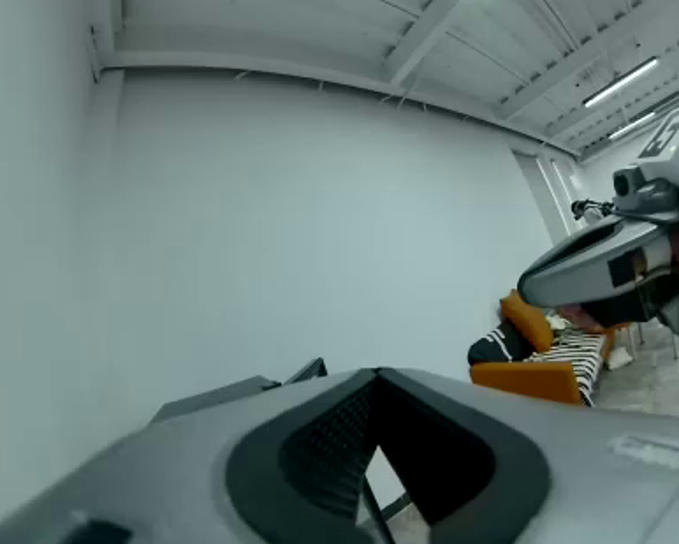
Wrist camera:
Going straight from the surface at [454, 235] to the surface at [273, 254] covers 1.37 m.
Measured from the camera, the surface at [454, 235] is 1.90 m away.
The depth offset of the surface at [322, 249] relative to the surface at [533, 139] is -2.25 m.
